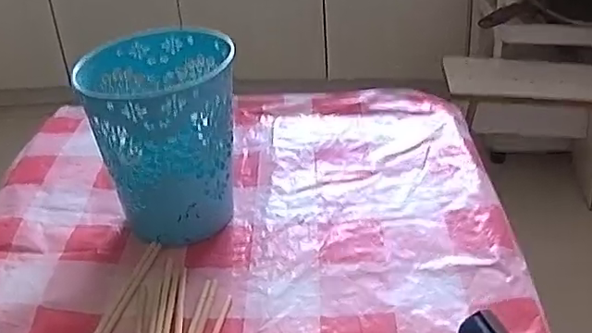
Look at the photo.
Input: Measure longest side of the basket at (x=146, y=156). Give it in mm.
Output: I'd say 190 mm.
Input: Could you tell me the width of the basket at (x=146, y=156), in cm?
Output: About 11.2 cm.
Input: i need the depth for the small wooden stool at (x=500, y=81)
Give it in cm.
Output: Looks like 101.4 cm.
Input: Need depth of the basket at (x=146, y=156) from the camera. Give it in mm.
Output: 439 mm from the camera.
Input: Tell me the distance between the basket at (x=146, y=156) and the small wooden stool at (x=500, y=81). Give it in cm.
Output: Roughly 84.6 cm in a straight line.
